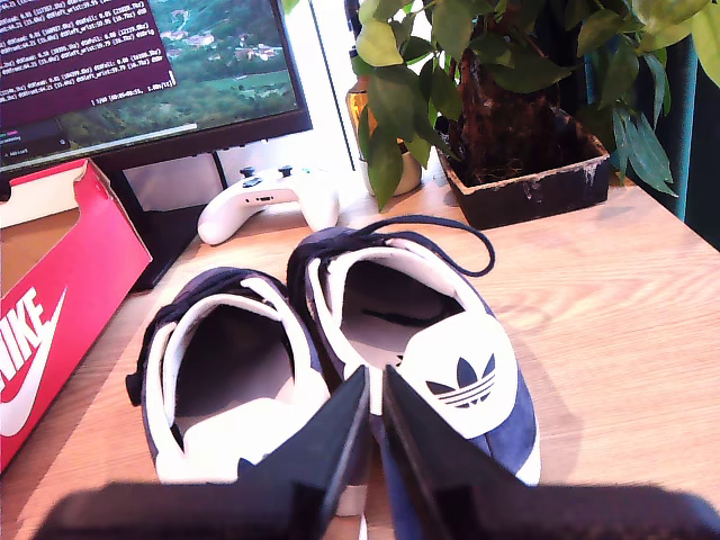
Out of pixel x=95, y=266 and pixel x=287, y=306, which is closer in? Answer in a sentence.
Looking at pixel x=95, y=266 and pixel x=287, y=306, what sits nearer the lens is pixel x=287, y=306.
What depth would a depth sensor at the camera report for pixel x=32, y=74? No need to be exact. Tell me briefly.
The camera depth at pixel x=32, y=74 is 436 millimetres.
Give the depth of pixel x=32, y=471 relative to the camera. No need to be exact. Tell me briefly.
Pixel x=32, y=471 has a depth from the camera of 320 millimetres.
